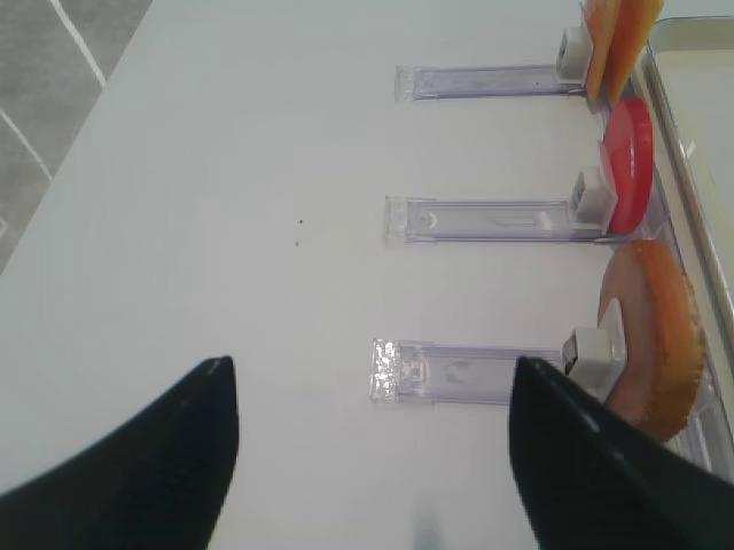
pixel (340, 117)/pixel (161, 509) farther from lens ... Pixel (340, 117).
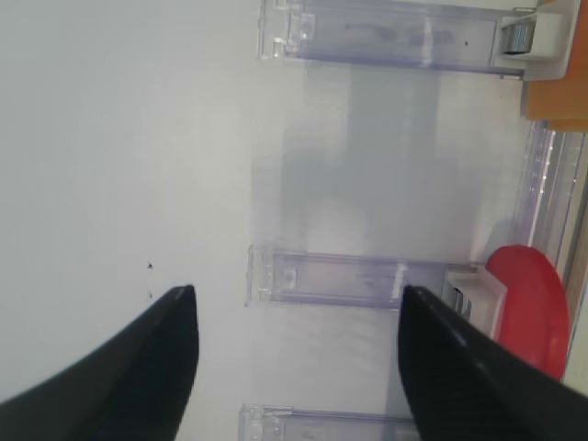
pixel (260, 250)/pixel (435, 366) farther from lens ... Pixel (260, 250).
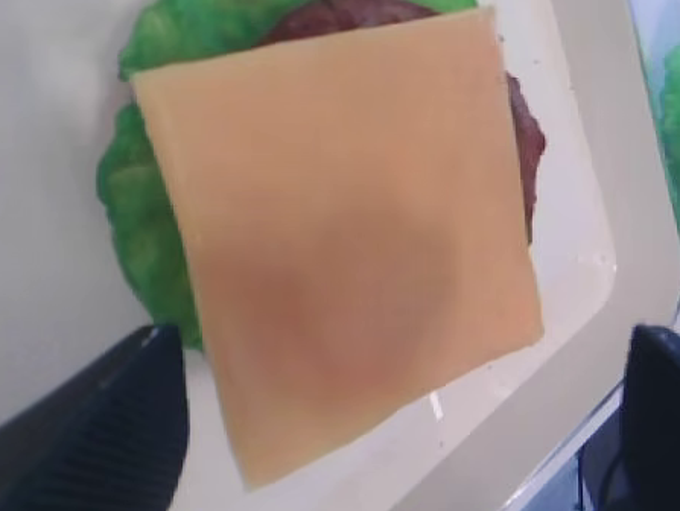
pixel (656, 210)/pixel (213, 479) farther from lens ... Pixel (656, 210).
